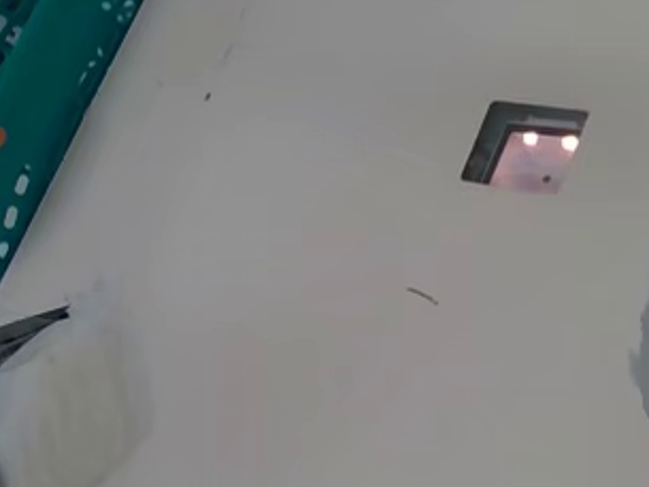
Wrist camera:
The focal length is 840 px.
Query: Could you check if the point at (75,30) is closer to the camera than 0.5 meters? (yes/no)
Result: No
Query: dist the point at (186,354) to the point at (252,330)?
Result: 0.052 meters
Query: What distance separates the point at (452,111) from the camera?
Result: 0.486 meters
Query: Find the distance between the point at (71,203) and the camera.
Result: 0.667 meters
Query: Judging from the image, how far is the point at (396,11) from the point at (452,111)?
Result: 0.094 meters
